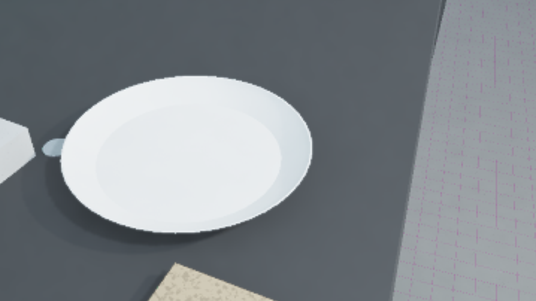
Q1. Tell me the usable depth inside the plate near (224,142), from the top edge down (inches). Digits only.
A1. 0.6

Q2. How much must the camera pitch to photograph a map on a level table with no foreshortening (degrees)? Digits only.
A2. 51

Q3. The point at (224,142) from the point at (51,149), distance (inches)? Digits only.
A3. 5.4

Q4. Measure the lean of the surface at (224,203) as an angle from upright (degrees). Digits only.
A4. 90

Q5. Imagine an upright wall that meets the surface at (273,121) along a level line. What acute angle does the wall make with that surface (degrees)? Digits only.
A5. 60

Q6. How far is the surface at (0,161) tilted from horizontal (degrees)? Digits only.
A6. 90

